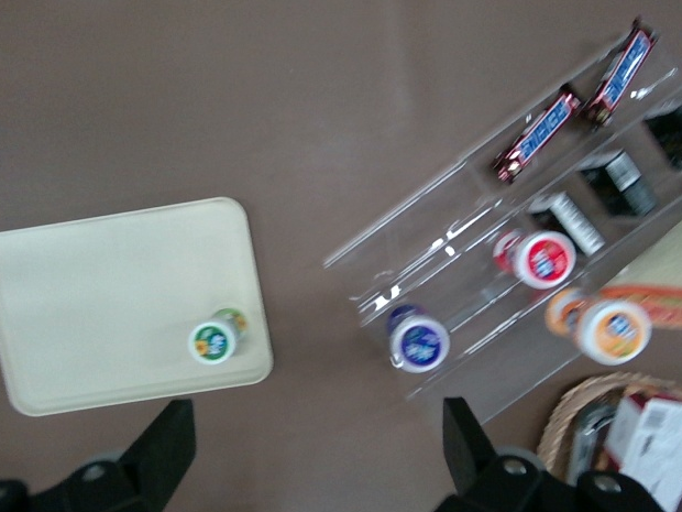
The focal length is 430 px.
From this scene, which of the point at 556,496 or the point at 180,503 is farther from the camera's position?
the point at 180,503

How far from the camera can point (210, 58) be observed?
568mm

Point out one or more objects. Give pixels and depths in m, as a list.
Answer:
- green gum (216, 337): 0.521 m

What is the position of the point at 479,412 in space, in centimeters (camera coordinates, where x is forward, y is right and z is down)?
(61.6, 20.3, 22.9)

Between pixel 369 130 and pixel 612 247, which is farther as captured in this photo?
pixel 369 130

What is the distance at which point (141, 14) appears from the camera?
1.848ft

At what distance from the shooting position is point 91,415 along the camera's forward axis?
0.62 meters

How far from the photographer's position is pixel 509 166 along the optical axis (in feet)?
1.77

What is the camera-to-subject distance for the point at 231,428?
0.62 metres

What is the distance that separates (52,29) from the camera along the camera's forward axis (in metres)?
0.57

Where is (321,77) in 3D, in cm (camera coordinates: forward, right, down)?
(56.8, -2.6, -23.9)

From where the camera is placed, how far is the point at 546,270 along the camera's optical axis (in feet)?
1.38

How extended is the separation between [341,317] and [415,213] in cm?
18.0

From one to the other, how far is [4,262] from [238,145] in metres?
0.37

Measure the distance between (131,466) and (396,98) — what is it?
1.800 feet

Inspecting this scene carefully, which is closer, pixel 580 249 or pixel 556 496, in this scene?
pixel 556 496

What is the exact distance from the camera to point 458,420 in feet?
0.39

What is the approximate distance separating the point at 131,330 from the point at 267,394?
0.706ft
